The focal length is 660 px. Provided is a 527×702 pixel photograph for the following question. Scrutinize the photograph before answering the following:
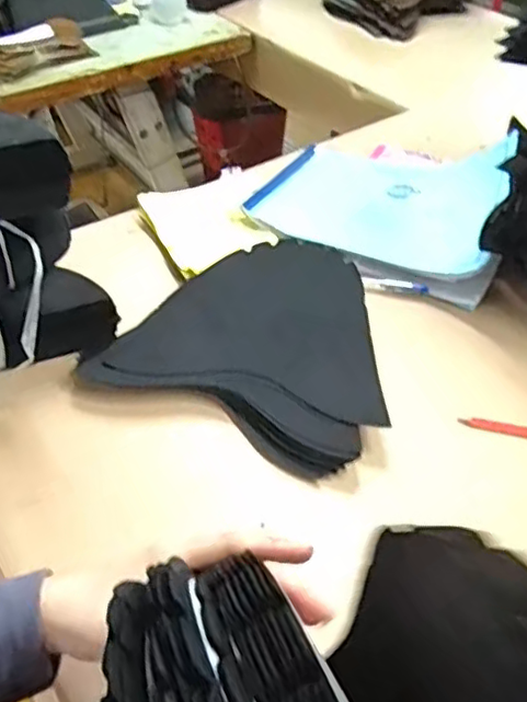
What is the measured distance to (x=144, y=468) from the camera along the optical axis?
582 mm

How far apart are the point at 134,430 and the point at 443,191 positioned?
18.90 inches

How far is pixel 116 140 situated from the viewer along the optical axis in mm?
1858

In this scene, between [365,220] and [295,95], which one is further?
[295,95]

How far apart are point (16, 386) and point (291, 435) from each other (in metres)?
0.255

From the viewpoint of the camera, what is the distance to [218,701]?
23.4 centimetres

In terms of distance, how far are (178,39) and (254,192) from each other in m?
0.710

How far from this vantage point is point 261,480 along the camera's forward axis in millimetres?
558

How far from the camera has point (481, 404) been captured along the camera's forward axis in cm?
61.8

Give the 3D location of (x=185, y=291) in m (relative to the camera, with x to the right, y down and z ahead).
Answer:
(-0.078, -0.060, 0.668)

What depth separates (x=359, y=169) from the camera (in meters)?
0.830

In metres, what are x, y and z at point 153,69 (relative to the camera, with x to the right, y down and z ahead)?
(-0.208, -0.535, 1.237)

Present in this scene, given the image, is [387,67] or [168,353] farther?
[387,67]

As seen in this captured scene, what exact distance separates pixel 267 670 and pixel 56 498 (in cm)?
37.7

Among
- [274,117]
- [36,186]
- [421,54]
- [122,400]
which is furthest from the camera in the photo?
[274,117]

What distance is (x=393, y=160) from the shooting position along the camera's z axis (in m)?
0.866

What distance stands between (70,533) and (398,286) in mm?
405

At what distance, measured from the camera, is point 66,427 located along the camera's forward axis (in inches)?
23.67

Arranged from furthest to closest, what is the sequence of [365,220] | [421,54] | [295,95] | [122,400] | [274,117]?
[274,117], [295,95], [421,54], [365,220], [122,400]

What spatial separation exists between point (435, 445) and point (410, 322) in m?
0.154

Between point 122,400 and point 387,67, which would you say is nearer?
point 122,400

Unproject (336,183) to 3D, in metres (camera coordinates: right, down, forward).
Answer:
(0.091, -0.207, 0.811)

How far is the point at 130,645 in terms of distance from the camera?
0.265 metres
